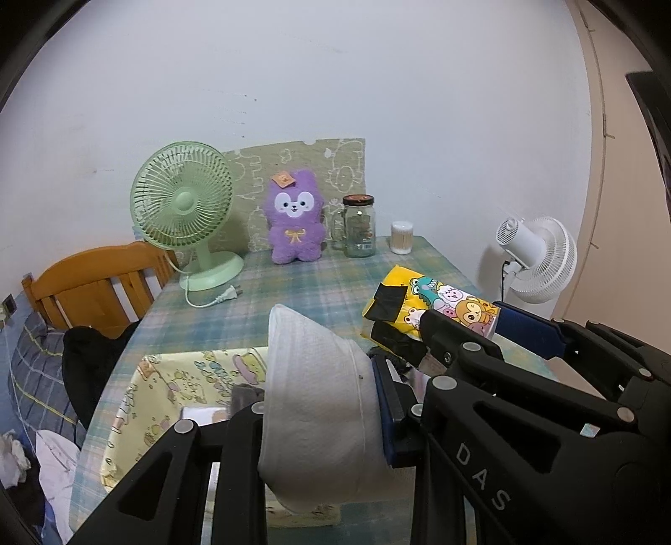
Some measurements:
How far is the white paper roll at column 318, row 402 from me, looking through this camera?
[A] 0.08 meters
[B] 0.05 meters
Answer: [A] 0.08 meters
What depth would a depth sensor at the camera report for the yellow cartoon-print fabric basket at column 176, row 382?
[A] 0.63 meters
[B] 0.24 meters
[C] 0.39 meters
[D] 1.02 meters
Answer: [B] 0.24 meters
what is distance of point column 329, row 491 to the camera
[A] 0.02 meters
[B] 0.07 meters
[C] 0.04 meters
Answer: [B] 0.07 meters
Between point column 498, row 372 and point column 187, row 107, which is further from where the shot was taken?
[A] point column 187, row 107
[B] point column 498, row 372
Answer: [A] point column 187, row 107
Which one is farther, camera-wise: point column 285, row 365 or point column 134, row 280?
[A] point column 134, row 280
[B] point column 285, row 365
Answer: [A] point column 134, row 280
